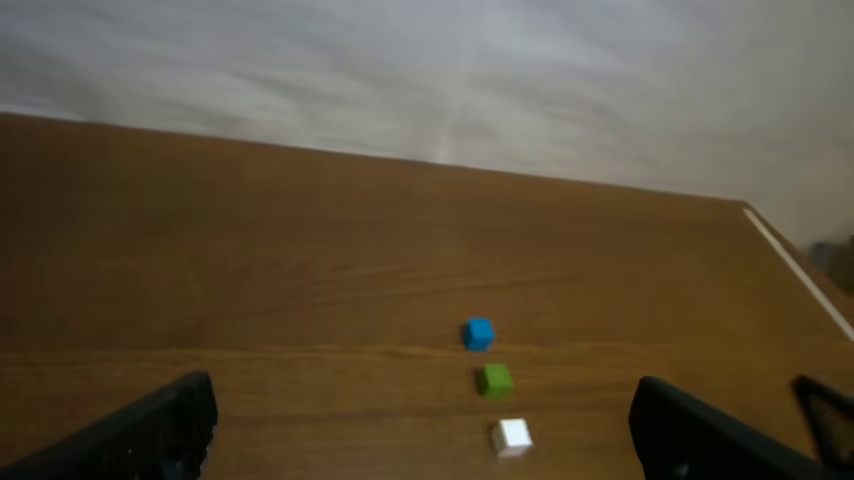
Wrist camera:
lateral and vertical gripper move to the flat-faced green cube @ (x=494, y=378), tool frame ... 6 cm right and 26 cm down.
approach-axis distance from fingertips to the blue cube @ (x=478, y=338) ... 33 cm.
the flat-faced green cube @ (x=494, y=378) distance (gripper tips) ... 39 cm.
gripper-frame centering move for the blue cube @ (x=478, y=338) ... 5 cm right and 25 cm down.
